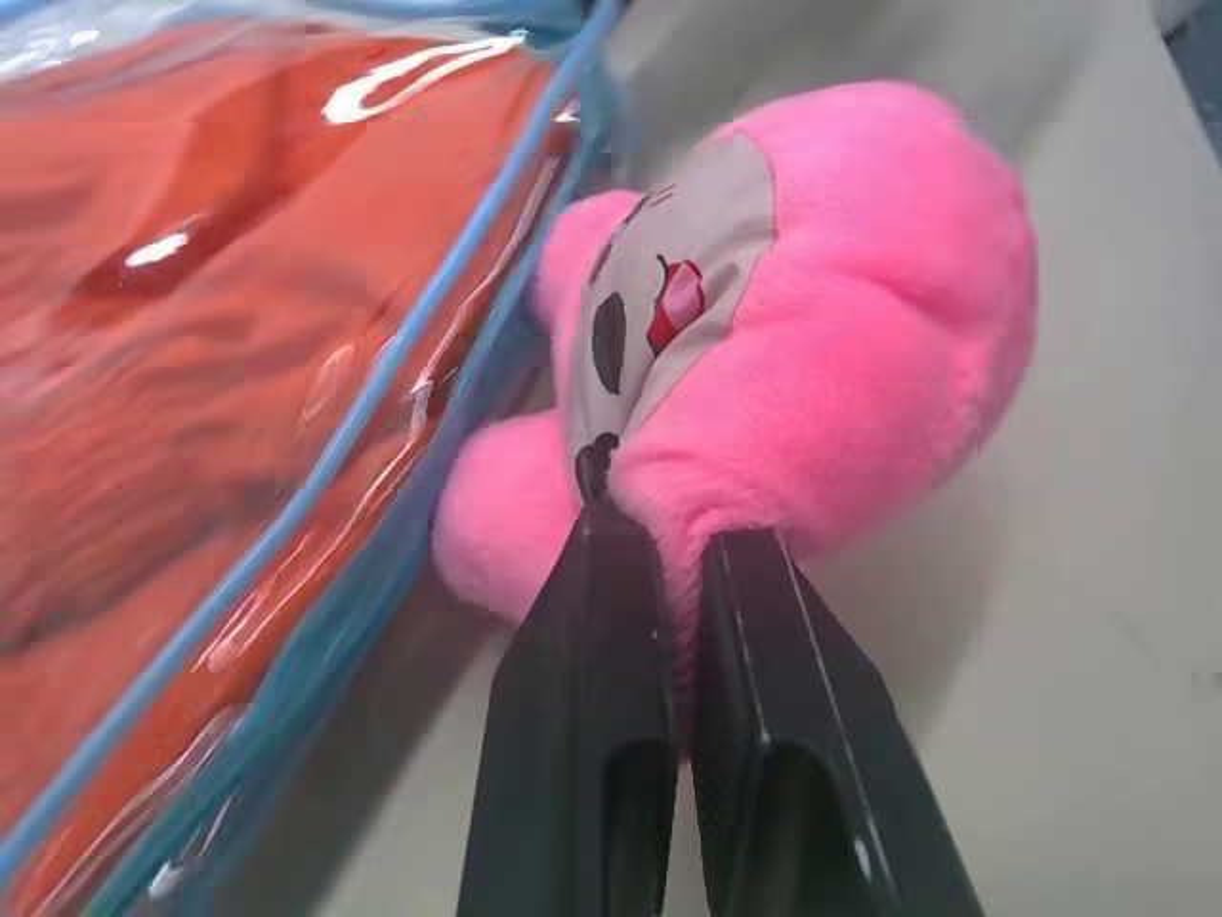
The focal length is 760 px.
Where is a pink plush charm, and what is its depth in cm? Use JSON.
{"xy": [795, 329], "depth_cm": 8.8}
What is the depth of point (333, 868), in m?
0.129
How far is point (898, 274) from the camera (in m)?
0.090
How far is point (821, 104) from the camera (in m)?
0.104
